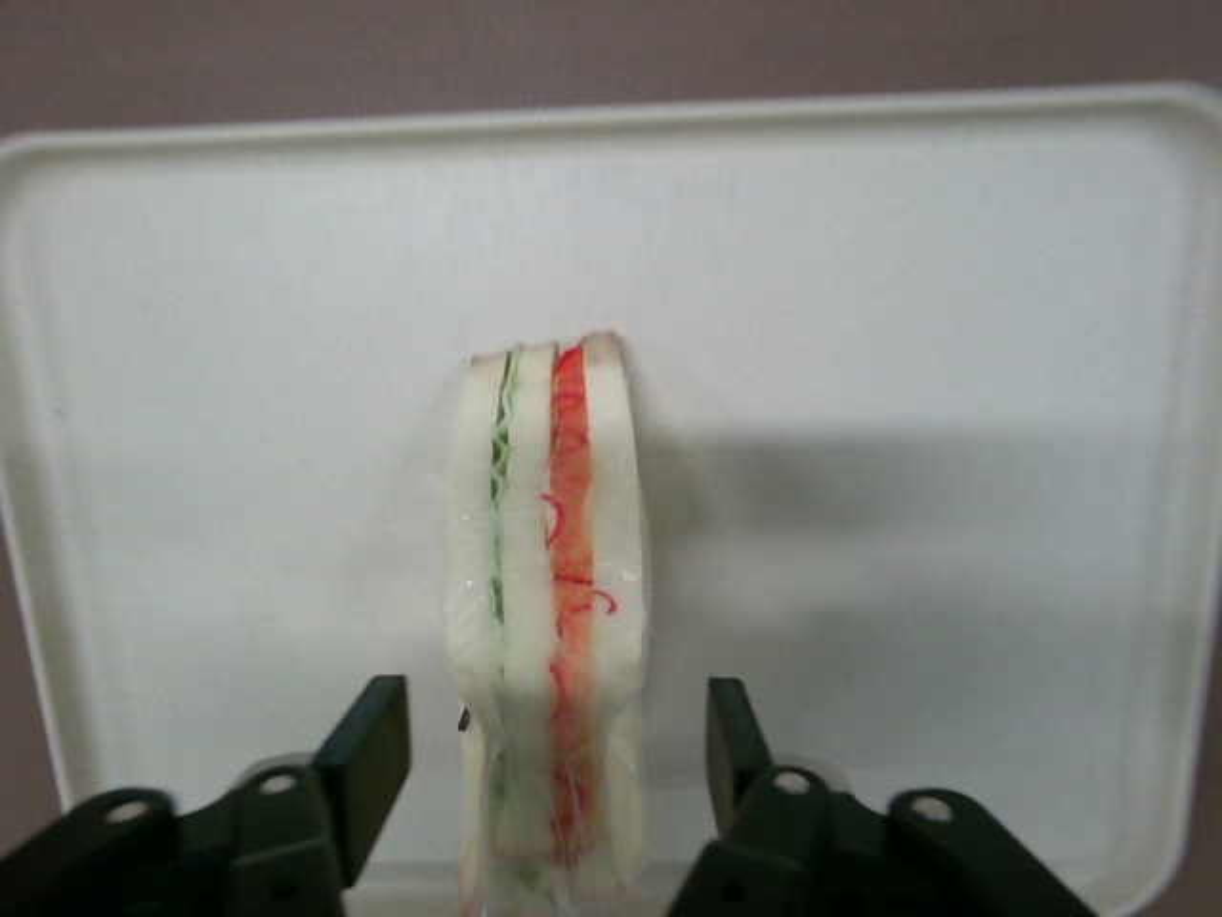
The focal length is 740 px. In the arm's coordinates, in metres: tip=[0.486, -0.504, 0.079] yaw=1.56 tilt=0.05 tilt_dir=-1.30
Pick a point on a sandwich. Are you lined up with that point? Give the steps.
Sandwich: at (556, 612)
Going straight down, the gripper lands at: (561, 705)
Offset right in the image ≈ 0.000 m
Offset up in the image ≈ 0.020 m
Image right, in the arm's axes = (cos(yaw), sin(yaw)) = (cos(1.56), sin(1.56)) = (0.011, 1.000)
Image up, in the arm's axes = (-sin(yaw), cos(yaw)) = (-1.000, 0.011)
Move = offset right × image right + offset up × image up = 0.000 × (0.011, 1.000) + 0.020 × (-1.000, 0.011) = (-0.020, 0.000) m
Target = tip + move = (0.486, -0.504) + (-0.020, 0.000) = (0.466, -0.504) m
Length of the move = √((-0.020)² + 0.000²) = 0.02000 m
Lined up (within 0.02 m)? 0.02000 ≥ 0.02, so no
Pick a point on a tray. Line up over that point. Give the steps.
Tray: at (917, 383)
Going straight down, the gripper lands at: (561, 705)
Offset right in the image ≈ 0.102 m
Offset up in the image ≈ 0.065 m
Image right, in the arm's axes = (cos(yaw), sin(yaw)) = (cos(1.56), sin(1.56)) = (0.011, 1.000)
Image up, in the arm's axes = (-sin(yaw), cos(yaw)) = (-1.000, 0.011)
Move = offset right × image right + offset up × image up = 0.102 × (0.011, 1.000) + 0.065 × (-1.000, 0.011) = (-0.064, 0.103) m
Target = tip + move = (0.486, -0.504) + (-0.064, 0.103) = (0.422, -0.401) m
Length of the move = √((-0.064)² + 0.103²) = 0.121 m
Lined up before moving (within 0.02 m)? 0.121 ≥ 0.02, so no
